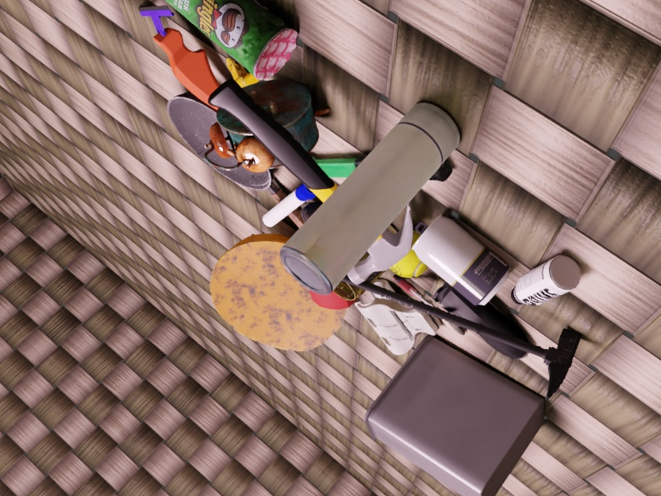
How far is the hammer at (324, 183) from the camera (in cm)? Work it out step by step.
Edges: (215, 89), (384, 232)
Actual size across the view ≈ 26.5 cm
Apparent size = √((384 − 215)² + (232 − 89)²) = 221 px
Focal length ≈ 730 px
Distance = focal length × actual size ÷ apparent size = 730 × 26.5 ÷ 221 = 87.5 cm
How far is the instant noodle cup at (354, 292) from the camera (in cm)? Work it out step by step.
Edges: (398, 230), (340, 297)
Actual size across the view ≈ 12.9 cm
Apparent size = √((398 − 340)² + (297 − 230)²) = 89 px
Distance = focal length × actual size ÷ apparent size = 730 × 12.9 ÷ 89 = 105.8 cm
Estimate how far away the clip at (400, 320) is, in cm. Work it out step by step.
Edges: (365, 292), (410, 350)
Actual size across the view ≈ 12.2 cm
Apparent size = √((410 − 365)² + (350 − 292)²) = 73 px
Distance = focal length × actual size ÷ apparent size = 730 × 12.2 ÷ 73 = 122.0 cm
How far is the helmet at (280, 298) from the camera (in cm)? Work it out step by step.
Edges: (230, 248), (313, 348)
Actual size across the view ≈ 24.0 cm
Apparent size = √((313 − 230)² + (348 − 248)²) = 130 px
Distance = focal length × actual size ÷ apparent size = 730 × 24.0 ÷ 130 = 134.8 cm
